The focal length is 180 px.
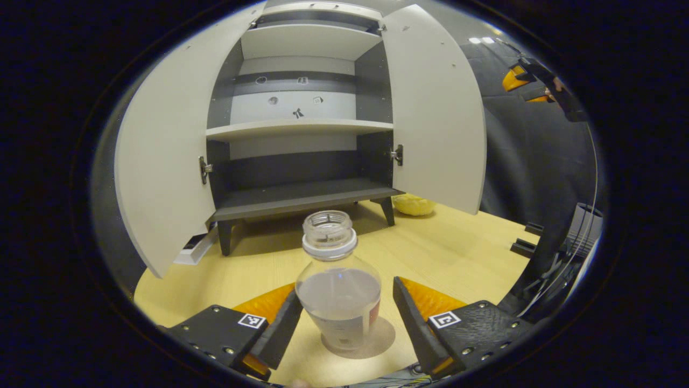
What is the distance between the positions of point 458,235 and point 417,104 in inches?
17.03

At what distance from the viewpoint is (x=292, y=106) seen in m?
0.558

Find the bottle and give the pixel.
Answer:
(339,291)

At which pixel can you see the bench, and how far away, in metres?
(457,253), 0.348 metres

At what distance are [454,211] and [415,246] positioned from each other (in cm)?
33.4

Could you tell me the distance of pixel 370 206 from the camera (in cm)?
69.2

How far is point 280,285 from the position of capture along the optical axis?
283 mm

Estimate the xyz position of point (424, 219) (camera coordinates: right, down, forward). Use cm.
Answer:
(27.8, 9.3, 54.7)

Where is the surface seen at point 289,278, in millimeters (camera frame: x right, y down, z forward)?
(-114, 194, 305)

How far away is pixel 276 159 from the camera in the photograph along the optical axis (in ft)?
1.899

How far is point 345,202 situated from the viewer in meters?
0.422

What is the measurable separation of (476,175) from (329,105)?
0.603 m

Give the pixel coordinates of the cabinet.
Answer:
(301, 129)

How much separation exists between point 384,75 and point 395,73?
0.071 m

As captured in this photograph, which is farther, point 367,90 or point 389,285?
point 367,90

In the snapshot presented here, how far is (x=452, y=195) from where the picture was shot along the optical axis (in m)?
0.303

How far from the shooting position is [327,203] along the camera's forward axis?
1.356 ft

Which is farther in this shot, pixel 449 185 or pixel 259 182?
pixel 259 182

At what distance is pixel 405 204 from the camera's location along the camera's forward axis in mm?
551

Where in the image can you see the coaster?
(377, 340)

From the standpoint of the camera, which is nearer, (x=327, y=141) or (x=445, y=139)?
(x=445, y=139)
